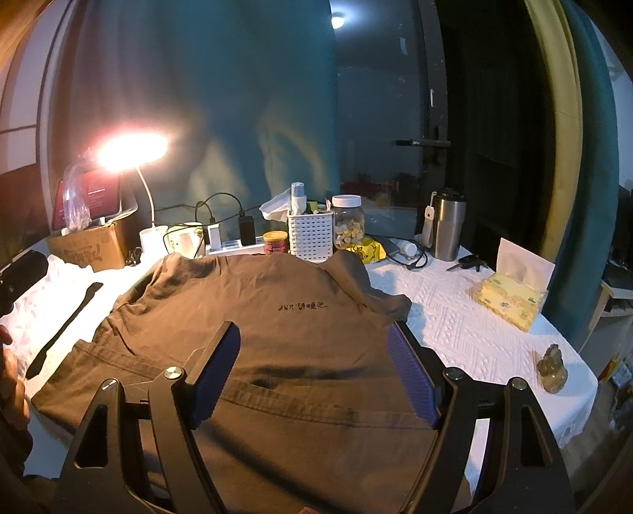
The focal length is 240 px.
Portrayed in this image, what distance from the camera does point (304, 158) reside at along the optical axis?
52.9cm

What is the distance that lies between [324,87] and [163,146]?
0.382 meters

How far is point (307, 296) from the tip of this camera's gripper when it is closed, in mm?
293

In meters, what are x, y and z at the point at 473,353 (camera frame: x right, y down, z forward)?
(0.223, 0.135, 0.267)

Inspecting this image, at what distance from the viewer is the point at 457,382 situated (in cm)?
6.3

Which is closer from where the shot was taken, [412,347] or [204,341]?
[412,347]

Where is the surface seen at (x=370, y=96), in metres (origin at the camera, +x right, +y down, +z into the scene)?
(0.156, -0.437, 0.548)

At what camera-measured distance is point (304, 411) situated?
0.715 feet

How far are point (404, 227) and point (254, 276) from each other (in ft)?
1.555

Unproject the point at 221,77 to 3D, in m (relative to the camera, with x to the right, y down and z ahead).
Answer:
(-0.210, -0.410, 0.416)

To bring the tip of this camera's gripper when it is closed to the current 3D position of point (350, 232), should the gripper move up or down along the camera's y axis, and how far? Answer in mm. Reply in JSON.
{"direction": "up", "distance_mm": 90}

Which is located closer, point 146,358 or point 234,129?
point 146,358

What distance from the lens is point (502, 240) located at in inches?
12.93

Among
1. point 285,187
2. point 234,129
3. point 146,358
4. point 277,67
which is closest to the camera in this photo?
point 146,358

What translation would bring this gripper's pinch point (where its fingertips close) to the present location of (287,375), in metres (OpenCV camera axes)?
(-0.032, 0.104, 0.136)

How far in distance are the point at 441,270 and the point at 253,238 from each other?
0.456 m

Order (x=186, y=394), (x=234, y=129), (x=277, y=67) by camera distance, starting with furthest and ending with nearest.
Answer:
(x=234, y=129) > (x=277, y=67) > (x=186, y=394)

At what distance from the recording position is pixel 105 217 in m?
0.451

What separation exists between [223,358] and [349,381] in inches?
8.30

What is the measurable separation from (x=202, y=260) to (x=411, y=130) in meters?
0.648

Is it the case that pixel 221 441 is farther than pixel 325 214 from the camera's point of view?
No

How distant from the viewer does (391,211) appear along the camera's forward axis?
0.704 m

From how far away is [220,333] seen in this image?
0.321 feet

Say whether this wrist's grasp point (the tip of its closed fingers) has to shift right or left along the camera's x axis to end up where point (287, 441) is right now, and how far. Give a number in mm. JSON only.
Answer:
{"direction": "left", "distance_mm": 26}

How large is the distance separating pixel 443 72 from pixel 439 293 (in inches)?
24.75

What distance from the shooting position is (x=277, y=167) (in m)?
0.550

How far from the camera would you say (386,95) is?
0.546 m
